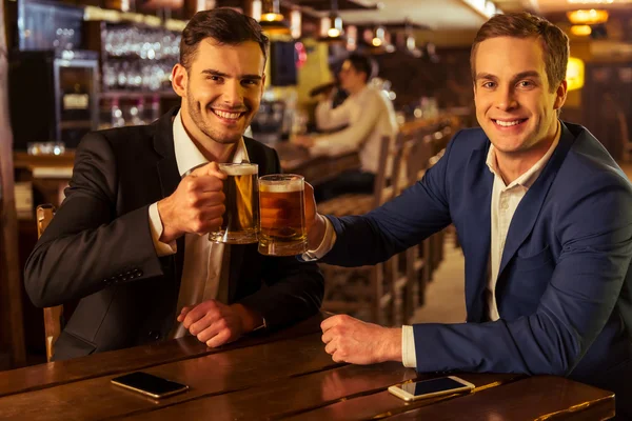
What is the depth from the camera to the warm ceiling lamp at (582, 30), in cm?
1453.1
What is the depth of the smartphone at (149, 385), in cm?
158.0
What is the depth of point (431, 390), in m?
1.56
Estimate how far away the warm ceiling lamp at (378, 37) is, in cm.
1174.2
